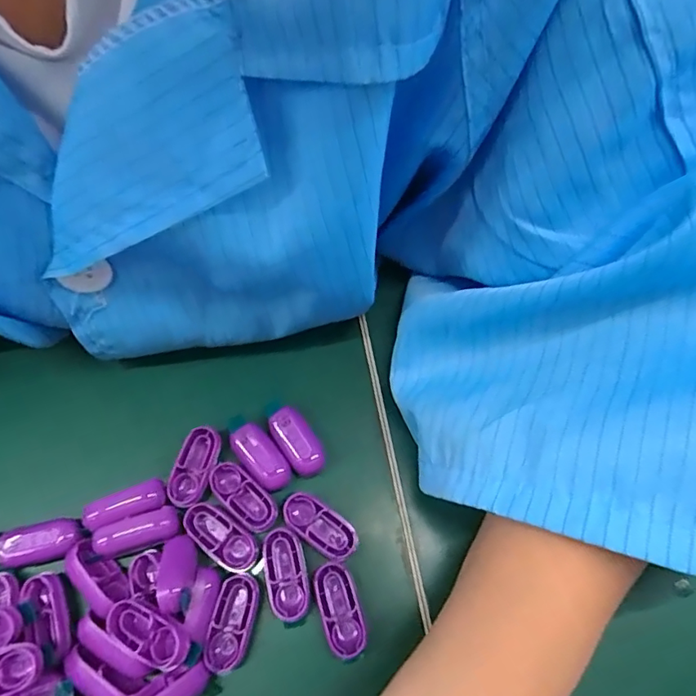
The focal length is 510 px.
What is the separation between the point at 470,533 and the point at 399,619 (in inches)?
1.89

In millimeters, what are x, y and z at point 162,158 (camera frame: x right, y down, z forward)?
(-57, -58, 157)

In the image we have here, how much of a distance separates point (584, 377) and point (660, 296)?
0.04m

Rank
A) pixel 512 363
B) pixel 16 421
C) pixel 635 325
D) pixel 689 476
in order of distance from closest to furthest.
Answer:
pixel 689 476 < pixel 635 325 < pixel 512 363 < pixel 16 421

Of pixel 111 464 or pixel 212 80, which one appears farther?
pixel 111 464

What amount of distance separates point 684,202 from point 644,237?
1.5 cm

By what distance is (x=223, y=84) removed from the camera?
14.9 cm

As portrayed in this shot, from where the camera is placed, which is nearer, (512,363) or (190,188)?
(190,188)

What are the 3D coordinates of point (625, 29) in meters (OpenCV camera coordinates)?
(0.078, -0.090, 0.144)

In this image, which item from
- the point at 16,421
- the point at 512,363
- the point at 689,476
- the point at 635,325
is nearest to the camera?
the point at 689,476

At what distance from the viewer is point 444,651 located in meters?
0.15

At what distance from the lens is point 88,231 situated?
169 millimetres

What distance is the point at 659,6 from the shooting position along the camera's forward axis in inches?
5.51

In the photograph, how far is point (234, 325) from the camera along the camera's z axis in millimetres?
223

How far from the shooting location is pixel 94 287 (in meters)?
0.20

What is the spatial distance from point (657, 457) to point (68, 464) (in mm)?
262

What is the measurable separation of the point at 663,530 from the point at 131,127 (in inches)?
7.54

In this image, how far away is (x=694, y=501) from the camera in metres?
0.14

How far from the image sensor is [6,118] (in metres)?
0.16

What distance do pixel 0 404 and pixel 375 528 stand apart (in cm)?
19.8

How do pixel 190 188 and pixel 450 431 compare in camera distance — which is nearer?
pixel 190 188

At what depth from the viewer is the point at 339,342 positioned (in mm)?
262

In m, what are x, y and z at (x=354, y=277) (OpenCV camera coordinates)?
(0.002, -0.027, 0.196)
